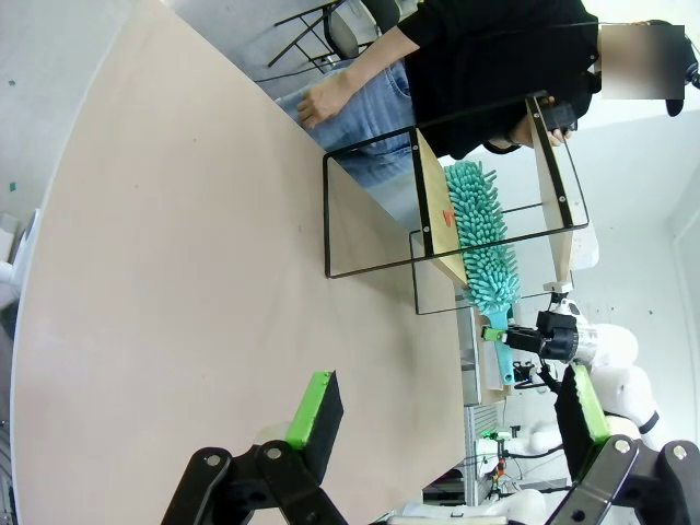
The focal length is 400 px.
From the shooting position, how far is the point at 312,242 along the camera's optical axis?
55.2 centimetres

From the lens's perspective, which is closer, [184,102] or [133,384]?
[133,384]

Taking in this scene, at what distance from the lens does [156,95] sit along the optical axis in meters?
0.336

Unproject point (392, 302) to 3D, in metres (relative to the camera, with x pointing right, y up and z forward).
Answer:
(0.084, -0.067, 0.779)

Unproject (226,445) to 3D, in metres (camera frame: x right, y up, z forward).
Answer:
(-0.118, -0.171, 0.343)

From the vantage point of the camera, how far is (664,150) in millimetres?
2010

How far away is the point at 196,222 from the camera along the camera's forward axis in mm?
366

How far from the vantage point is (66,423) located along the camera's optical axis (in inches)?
8.34

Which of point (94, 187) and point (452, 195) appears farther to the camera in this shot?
point (452, 195)

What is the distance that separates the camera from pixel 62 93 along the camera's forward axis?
0.791 ft

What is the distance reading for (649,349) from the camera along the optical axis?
2.634m

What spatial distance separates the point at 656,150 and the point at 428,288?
7.564ft

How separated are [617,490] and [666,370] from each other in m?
3.643

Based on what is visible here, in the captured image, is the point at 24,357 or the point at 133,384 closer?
the point at 24,357

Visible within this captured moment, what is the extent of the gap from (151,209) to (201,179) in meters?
0.077

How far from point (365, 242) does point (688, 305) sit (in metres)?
3.362

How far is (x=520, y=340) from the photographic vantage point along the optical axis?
2.120ft

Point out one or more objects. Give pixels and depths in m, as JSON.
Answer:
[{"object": "duster", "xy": [482, 242], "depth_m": 0.656}]
